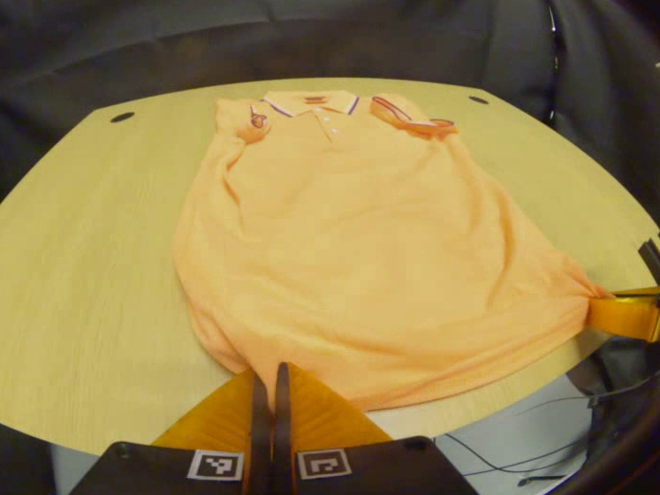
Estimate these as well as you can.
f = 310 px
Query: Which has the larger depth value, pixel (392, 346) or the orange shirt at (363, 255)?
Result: The orange shirt at (363, 255)
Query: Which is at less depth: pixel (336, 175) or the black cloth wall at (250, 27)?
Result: Pixel (336, 175)
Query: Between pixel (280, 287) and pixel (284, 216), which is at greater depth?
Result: Pixel (284, 216)
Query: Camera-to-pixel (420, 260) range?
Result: 238 millimeters
